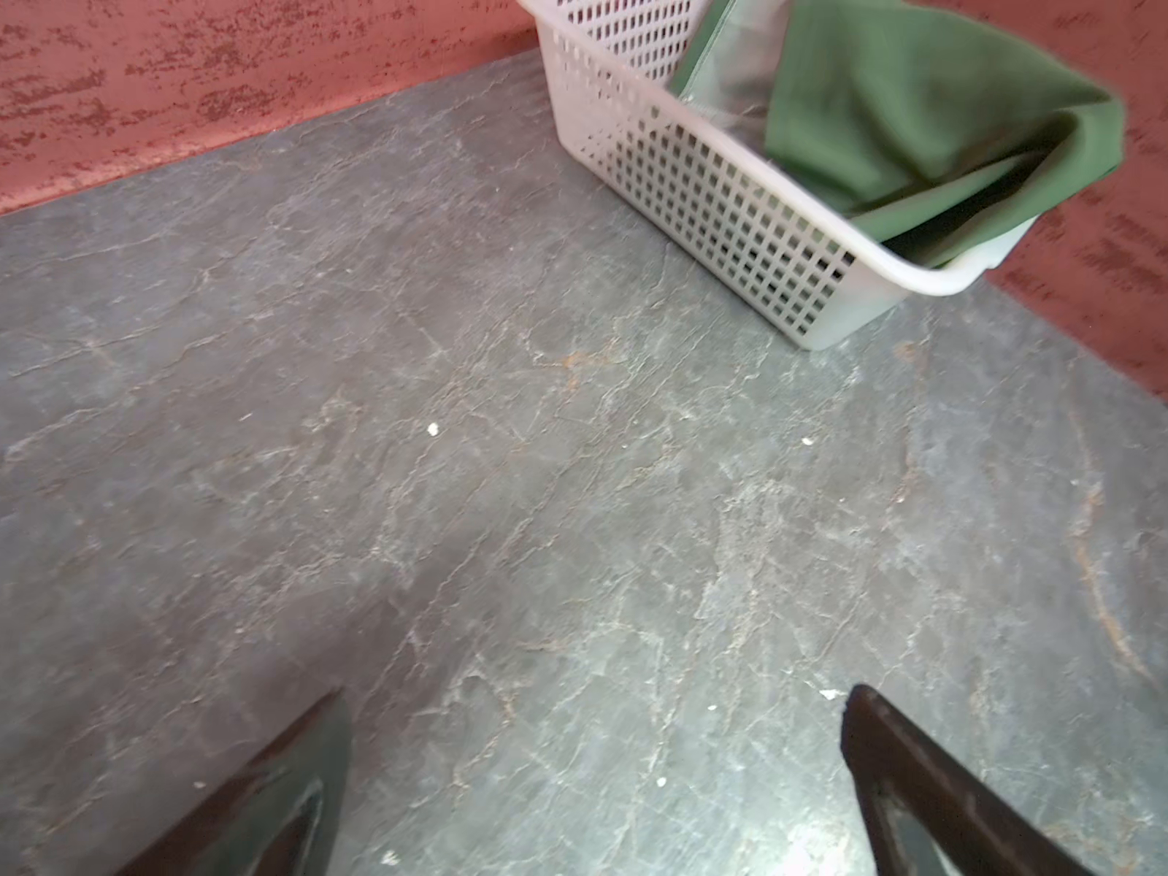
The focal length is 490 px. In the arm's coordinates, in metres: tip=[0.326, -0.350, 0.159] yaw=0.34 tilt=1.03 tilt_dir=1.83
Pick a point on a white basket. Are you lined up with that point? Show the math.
White basket: at (698, 190)
Going straight down, the gripper lands at: (542, 748)
Offset right in the image: about 0.082 m
Offset up in the image: about 0.292 m
Image right, in the arm's axes = (cos(yaw), sin(yaw)) = (cos(0.34), sin(0.34)) = (0.943, 0.333)
Image up, in the arm's axes = (-sin(yaw), cos(yaw)) = (-0.333, 0.943)
Move = offset right * image right + offset up * image up = 0.082 * (0.943, 0.333) + 0.292 * (-0.333, 0.943) = (-0.020, 0.303) m
Goal = tip + move = (0.326, -0.350) + (-0.020, 0.303) = (0.306, -0.047) m
Distance to move = sqrt((-0.020)^2 + 0.303^2) = 0.304 m
Lined up (within 0.02 m)? 0.304 >= 0.02, so no
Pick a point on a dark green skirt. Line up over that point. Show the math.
Dark green skirt: at (926, 114)
Going straight down, the gripper lands at: (542, 748)
Offset right in the image: about 0.250 m
Offset up in the image: about 0.364 m
Image right, in the arm's axes = (cos(yaw), sin(yaw)) = (cos(0.34), sin(0.34)) = (0.943, 0.333)
Image up, in the arm's axes = (-sin(yaw), cos(yaw)) = (-0.333, 0.943)
Move = offset right * image right + offset up * image up = 0.250 * (0.943, 0.333) + 0.364 * (-0.333, 0.943) = (0.115, 0.427) m
Goal = tip + move = (0.326, -0.350) + (0.115, 0.427) = (0.441, 0.077) m
Distance to move = sqrt(0.115^2 + 0.427^2) = 0.442 m
Lined up before moving (within 0.02 m)? 0.442 >= 0.02, so no
